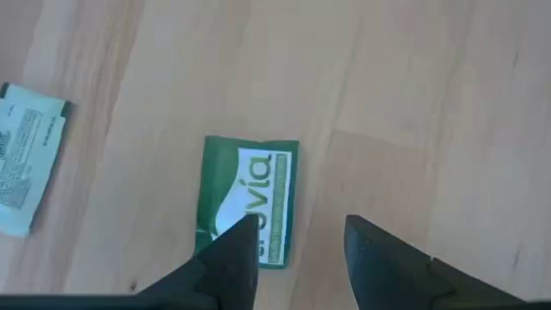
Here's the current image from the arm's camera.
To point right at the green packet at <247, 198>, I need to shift 0.8 inches to the left and 0.1 inches up.
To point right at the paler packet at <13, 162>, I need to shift 4.8 inches to the left and 0.5 inches up.
